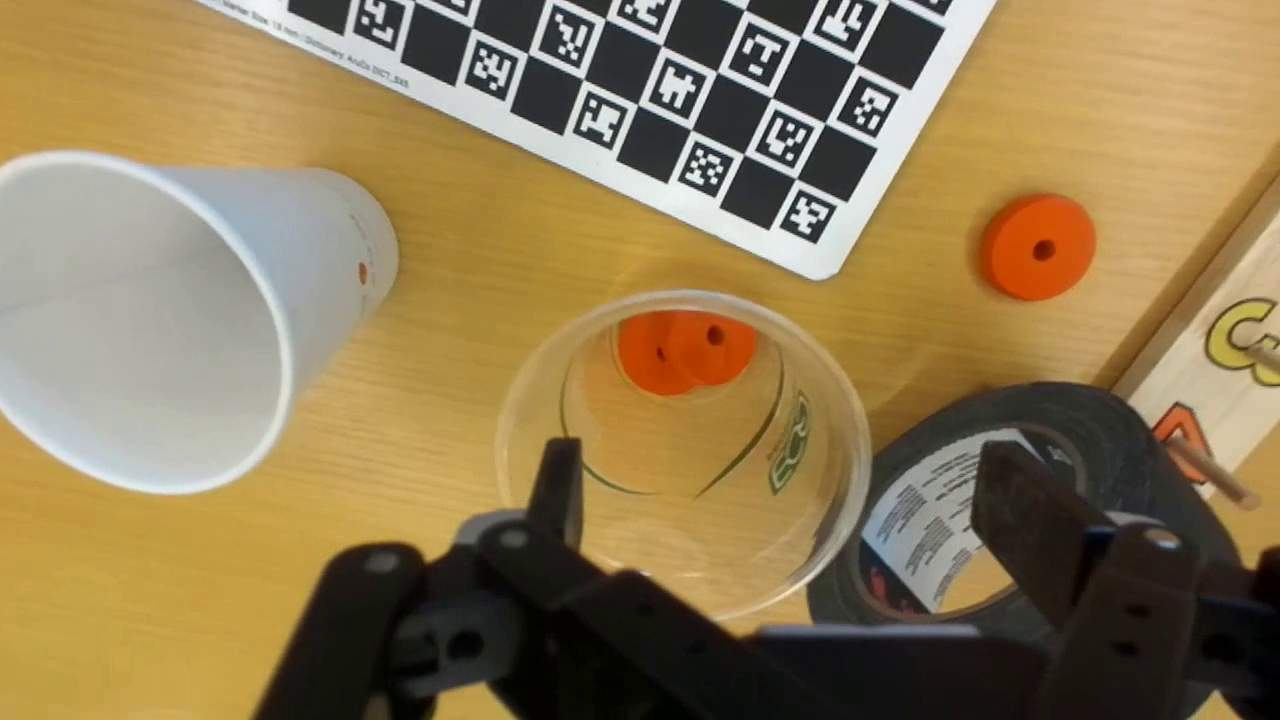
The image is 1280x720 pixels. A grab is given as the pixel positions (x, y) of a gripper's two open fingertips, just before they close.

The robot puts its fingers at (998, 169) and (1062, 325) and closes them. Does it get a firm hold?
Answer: No

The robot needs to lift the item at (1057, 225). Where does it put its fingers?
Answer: [[963, 244], [1101, 250]]

